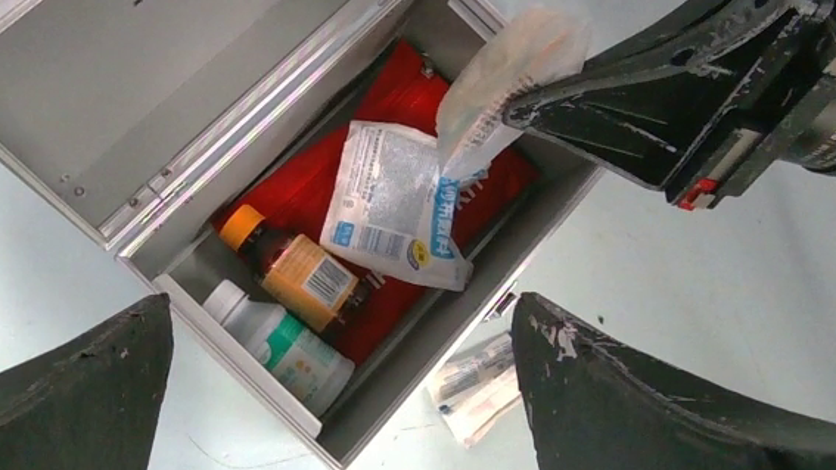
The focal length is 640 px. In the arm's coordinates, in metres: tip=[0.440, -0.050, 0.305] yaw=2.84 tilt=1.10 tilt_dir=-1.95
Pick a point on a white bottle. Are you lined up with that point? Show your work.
White bottle: pixel (304, 363)
Going straight down, the gripper lands at: (285, 347)
Error right in the picture: about 0.011 m
Error up in the picture: about -0.009 m
Picture right, in the arm's axes = (cos(yaw), sin(yaw)) = (cos(2.84), sin(2.84)) = (-0.955, 0.297)
Picture up, in the arm's axes = (-sin(yaw), cos(yaw)) = (-0.297, -0.955)
Move = error right * picture right + error up * picture up = 0.011 * (-0.955, 0.297) + (-0.009) * (-0.297, -0.955) = (-0.008, 0.012) m
Target = tip + move = (0.440, -0.050) + (-0.008, 0.012) = (0.432, -0.038) m
Length of the move = sqrt((-0.008)^2 + 0.012^2) = 0.014 m
Lined up (within 0.02 m)? 0.014 < 0.02, so yes
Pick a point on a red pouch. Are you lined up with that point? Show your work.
Red pouch: pixel (292, 196)
Going straight down, the gripper lands at: (285, 347)
Error right in the picture: about 0.004 m
Error up in the picture: about 0.099 m
Picture right, in the arm's axes = (cos(yaw), sin(yaw)) = (cos(2.84), sin(2.84)) = (-0.955, 0.297)
Picture up, in the arm's axes = (-sin(yaw), cos(yaw)) = (-0.297, -0.955)
Move = error right * picture right + error up * picture up = 0.004 * (-0.955, 0.297) + 0.099 * (-0.297, -0.955) = (-0.033, -0.093) m
Target = tip + move = (0.440, -0.050) + (-0.033, -0.093) = (0.407, -0.143) m
Length of the move = sqrt((-0.033)^2 + (-0.093)^2) = 0.099 m
Lined up (within 0.02 m)? 0.099 >= 0.02, so no
